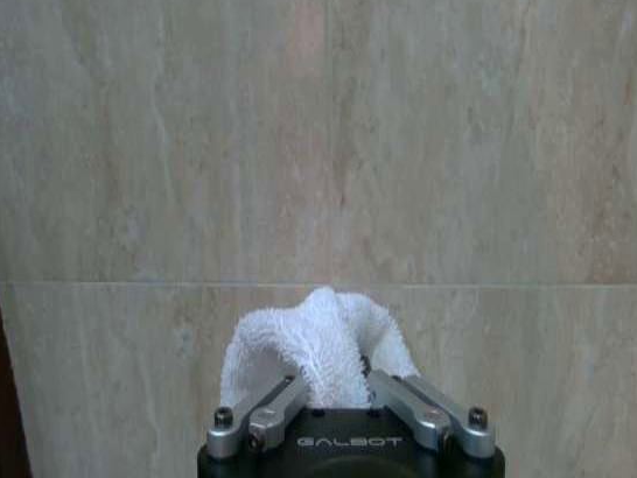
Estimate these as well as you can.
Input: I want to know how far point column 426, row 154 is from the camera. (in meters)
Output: ~0.245 meters
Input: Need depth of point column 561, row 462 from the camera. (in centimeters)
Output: ~27.7 centimeters
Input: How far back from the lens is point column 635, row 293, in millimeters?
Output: ~251 millimeters
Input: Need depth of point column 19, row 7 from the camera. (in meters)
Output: ~0.242 meters
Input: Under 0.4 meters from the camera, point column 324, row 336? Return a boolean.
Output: True
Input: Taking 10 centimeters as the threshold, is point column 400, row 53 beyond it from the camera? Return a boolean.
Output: True
